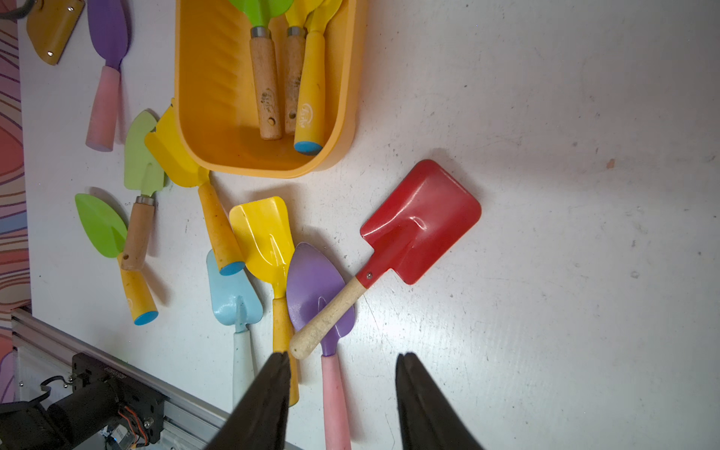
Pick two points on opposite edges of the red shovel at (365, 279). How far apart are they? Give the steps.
True size ≈ 20.3 cm
Endpoints: (295, 356), (457, 181)
Size in the image = √((457 - 295)² + (356 - 181)²) = 238 px
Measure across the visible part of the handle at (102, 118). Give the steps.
True size ≈ 10.4 cm
Endpoints: (98, 150), (110, 67)
Size in the image = √((110 - 98)² + (150 - 67)²) = 84 px
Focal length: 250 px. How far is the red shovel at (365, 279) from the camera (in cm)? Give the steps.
Distance = focal length · true size / size in the image = 250 · 20.3 / 238 = 21.3 cm
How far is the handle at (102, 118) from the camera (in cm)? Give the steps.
Distance = focal length · true size / size in the image = 250 · 10.4 / 84 = 31.0 cm
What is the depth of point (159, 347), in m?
0.36
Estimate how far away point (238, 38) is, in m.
0.27
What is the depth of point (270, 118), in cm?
24.9
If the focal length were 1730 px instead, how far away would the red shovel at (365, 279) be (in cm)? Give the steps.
Distance = focal length · true size / size in the image = 1730 · 20.3 / 238 = 147.6 cm
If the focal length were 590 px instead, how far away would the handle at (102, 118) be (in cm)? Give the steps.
Distance = focal length · true size / size in the image = 590 · 10.4 / 84 = 73.0 cm
